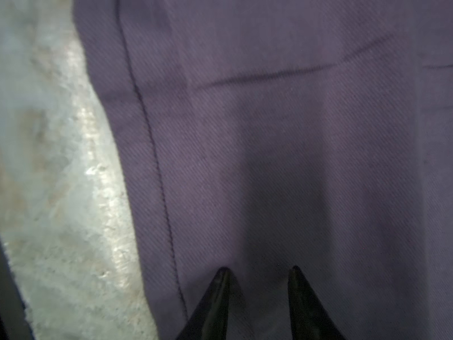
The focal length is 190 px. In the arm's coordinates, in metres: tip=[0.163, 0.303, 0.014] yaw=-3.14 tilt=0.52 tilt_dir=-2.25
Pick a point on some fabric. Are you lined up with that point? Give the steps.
Fabric: pixel (286, 112)
Going straight down, the gripper lands at: (253, 277)
Error right in the picture ≈ 0.014 m
Error up in the picture ≈ 0.076 m
Picture right, in the arm's axes = (cos(yaw), sin(yaw)) = (cos(-3.14), sin(-3.14)) = (-1.000, -0.002)
Picture up, in the arm's axes = (-sin(yaw), cos(yaw)) = (0.002, -1.000)
Move = error right * picture right + error up * picture up = 0.014 * (-1.000, -0.002) + 0.076 * (0.002, -1.000) = (-0.014, -0.076) m
Target = tip + move = (0.163, 0.303) + (-0.014, -0.076) = (0.149, 0.227) m
Length of the move = sqrt((-0.014)^2 + (-0.076)^2) = 0.077 m
Lined up (within 0.02 m)? 0.077 >= 0.02, so no
